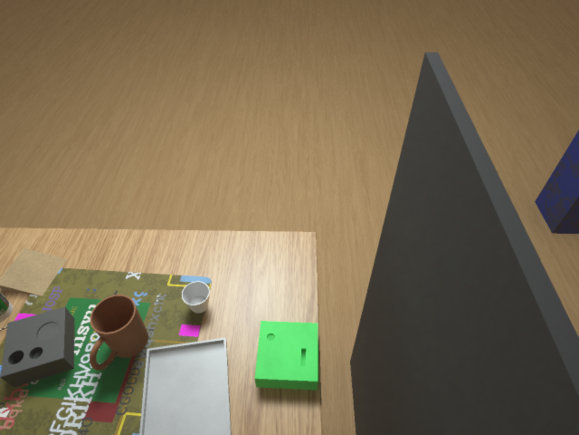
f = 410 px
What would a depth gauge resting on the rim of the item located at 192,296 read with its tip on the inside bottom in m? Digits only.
0.038

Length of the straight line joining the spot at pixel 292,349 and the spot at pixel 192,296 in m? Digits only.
0.232

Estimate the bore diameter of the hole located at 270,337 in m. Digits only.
0.015

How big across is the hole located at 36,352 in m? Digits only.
0.022

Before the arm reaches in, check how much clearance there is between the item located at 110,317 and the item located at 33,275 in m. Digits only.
0.193

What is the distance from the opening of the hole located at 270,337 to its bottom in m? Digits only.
0.006

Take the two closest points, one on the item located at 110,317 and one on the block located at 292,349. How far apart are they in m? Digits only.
0.207

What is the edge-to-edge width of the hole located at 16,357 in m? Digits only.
0.025

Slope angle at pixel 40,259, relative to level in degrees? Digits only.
13

